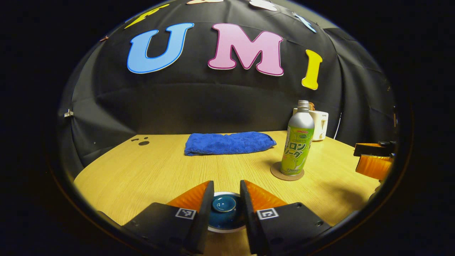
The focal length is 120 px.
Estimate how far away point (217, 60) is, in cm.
41.0
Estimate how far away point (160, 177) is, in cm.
22.9
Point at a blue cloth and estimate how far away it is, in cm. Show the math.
Position in the image: (251, 141)
Edges: (185, 144), (276, 142)
Span in the image = √((276 - 185)² + (144 - 142)²) = 91 px
Physical span ≈ 35.0 cm
Distance from the camera = focal length × physical span / span in the image = 120 × 35.0 / 91 = 46.2 cm
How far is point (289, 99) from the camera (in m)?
0.564
